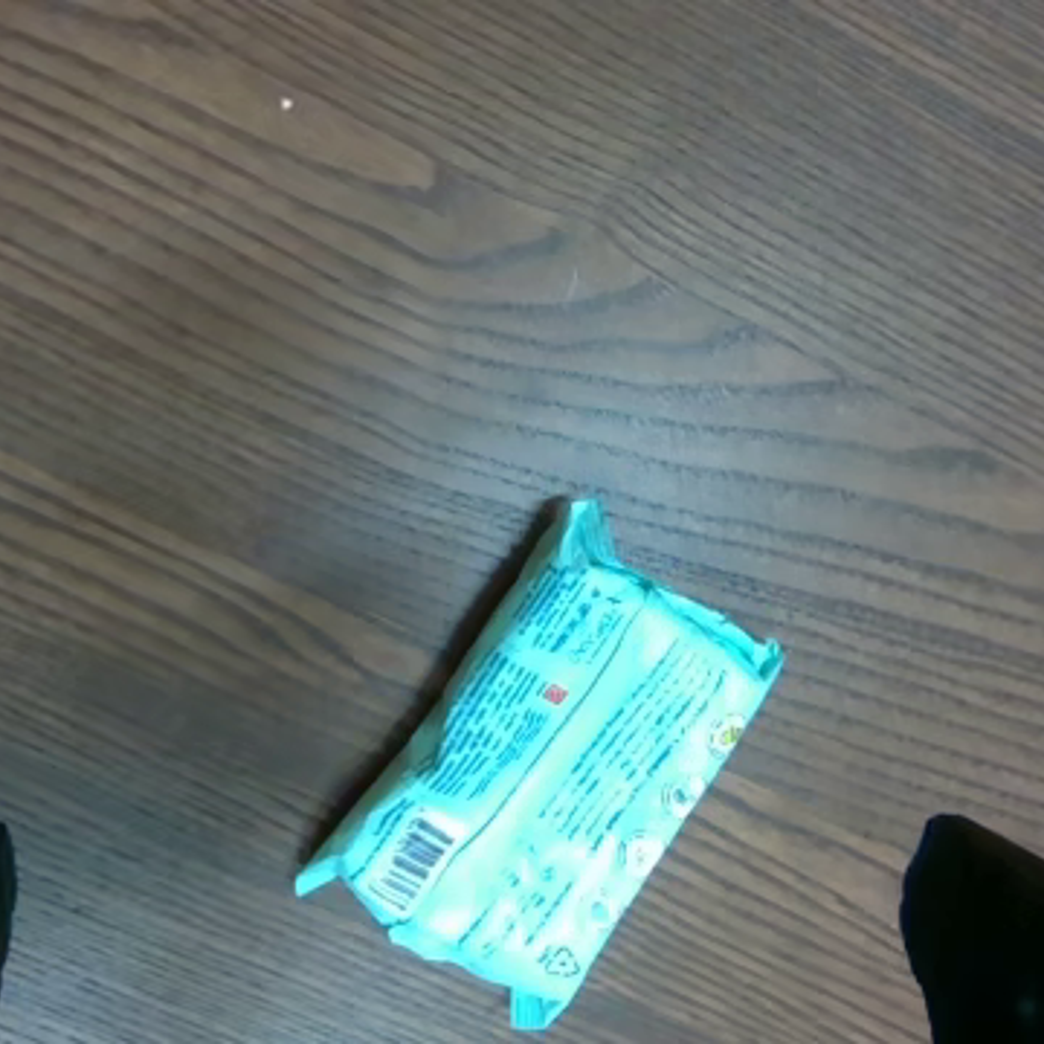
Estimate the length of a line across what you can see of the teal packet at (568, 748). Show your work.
Actual size ~ 11.8 cm
Opposite edges: (421, 956), (678, 594)
Apparent size = sqrt((678 - 421)**2 + (956 - 594)**2) = 444 px
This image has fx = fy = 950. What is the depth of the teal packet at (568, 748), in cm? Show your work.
Depth = focal length * actual size / apparent size = 950 * 11.8 / 444 = 25.2 cm
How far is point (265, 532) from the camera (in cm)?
25.8
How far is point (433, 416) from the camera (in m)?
0.262
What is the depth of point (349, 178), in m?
0.258
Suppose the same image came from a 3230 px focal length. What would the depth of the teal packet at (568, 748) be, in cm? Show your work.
Depth = focal length * actual size / apparent size = 3230 * 11.8 / 444 = 85.8 cm
